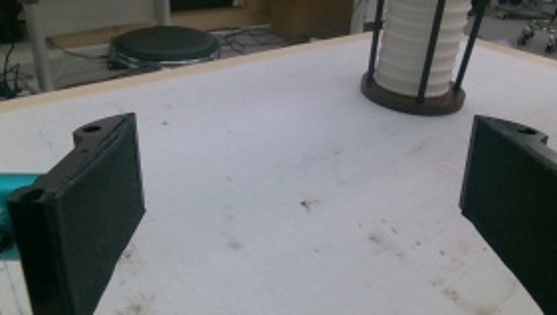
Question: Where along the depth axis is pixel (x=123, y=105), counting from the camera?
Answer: Around 398 millimeters

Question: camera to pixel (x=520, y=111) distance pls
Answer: Around 450 millimeters

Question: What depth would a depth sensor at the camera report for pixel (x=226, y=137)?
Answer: Around 361 millimeters

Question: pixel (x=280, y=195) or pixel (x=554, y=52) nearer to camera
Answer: Pixel (x=280, y=195)

